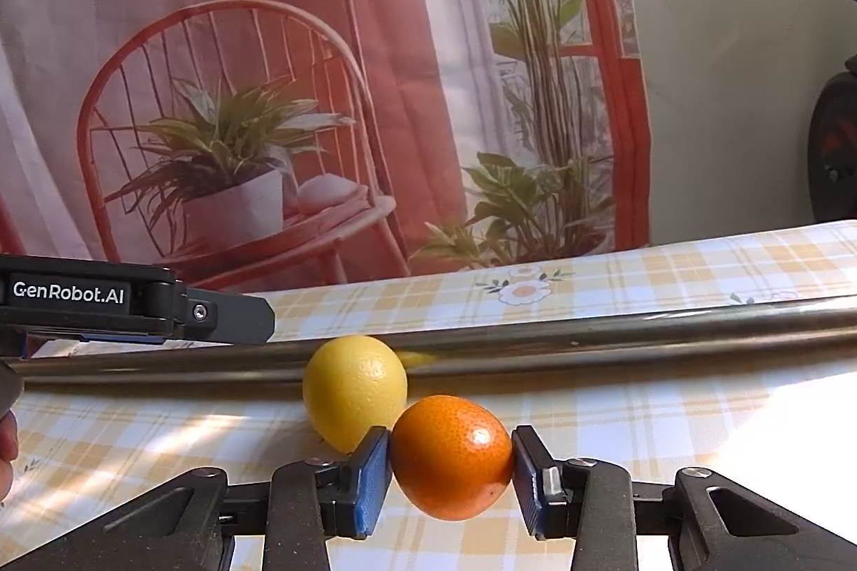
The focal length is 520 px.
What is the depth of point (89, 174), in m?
0.545
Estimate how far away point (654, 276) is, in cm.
36.2
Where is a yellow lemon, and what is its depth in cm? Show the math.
Location: (353, 387)
Edges: (308, 416), (399, 359)
Size in the image = √((399 − 308)² + (416 − 359)²) = 107 px
Real size ≈ 5.6 cm
Distance from the camera = focal length × real size ÷ size in the image = 520 × 5.6 ÷ 107 = 27.2 cm
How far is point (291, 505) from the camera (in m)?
0.082
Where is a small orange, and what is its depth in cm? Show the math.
Location: (450, 450)
Edges: (401, 416), (498, 497)
Size in the image = √((498 − 401)² + (497 − 416)²) = 126 px
Real size ≈ 3.4 cm
Distance from the camera = focal length × real size ÷ size in the image = 520 × 3.4 ÷ 126 = 14.0 cm
